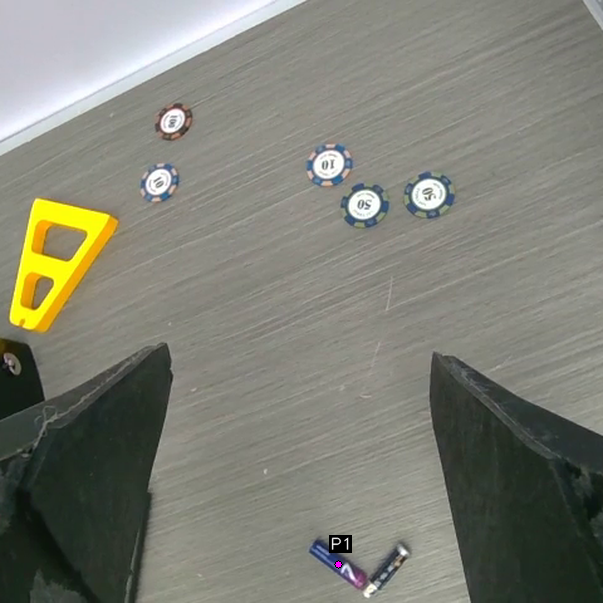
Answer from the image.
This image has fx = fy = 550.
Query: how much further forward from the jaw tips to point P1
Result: 1.7 cm
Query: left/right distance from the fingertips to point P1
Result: 2.4 cm to the right
